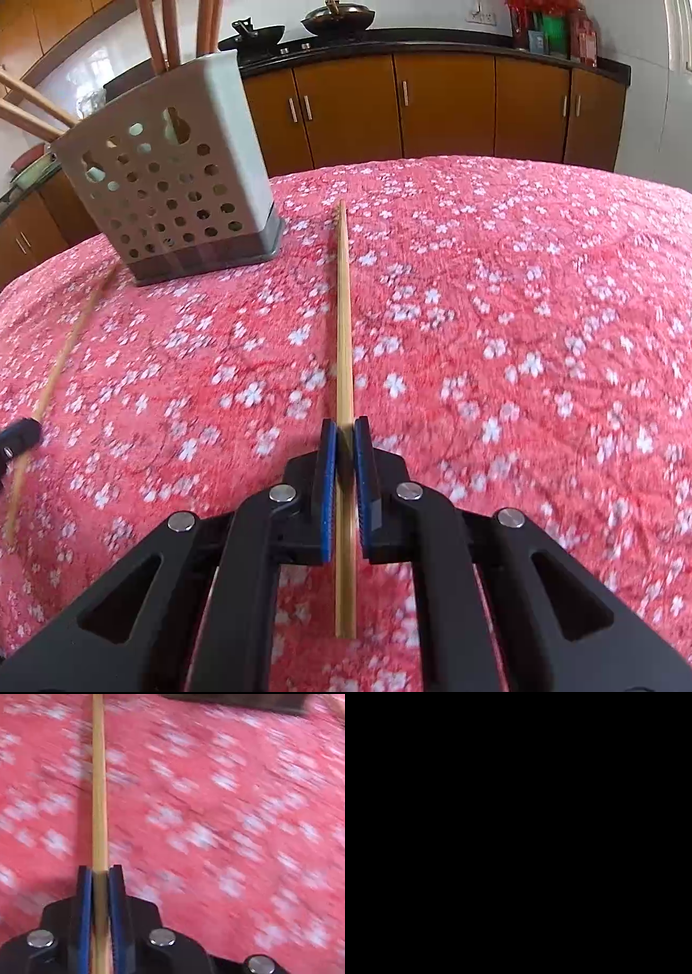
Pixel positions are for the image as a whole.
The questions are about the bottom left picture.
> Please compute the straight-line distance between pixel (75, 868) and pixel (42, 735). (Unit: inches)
Somewhere around 3.2in.
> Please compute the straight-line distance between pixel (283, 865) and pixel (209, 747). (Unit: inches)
Somewhere around 3.1in.
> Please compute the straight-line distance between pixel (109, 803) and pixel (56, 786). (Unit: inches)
Somewhere around 1.0in.
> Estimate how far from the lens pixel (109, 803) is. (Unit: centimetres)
14.5cm from the camera.
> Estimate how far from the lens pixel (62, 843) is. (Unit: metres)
It's about 0.129m away.
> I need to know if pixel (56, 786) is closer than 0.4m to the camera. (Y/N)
Y
